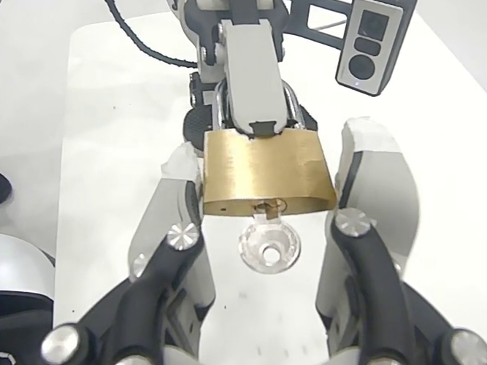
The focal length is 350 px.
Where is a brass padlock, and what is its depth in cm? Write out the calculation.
Position in the image: (264, 177)
Opposite edges: (203, 173), (327, 171)
Size in the image = √((327 - 203)² + (173 - 171)²) = 124 px
True size ≈ 4.6 cm
Depth = focal length × true size / size in the image = 350 × 4.6 / 124 = 13.0 cm
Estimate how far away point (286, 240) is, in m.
0.12
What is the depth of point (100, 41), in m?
0.57
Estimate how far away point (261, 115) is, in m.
0.13
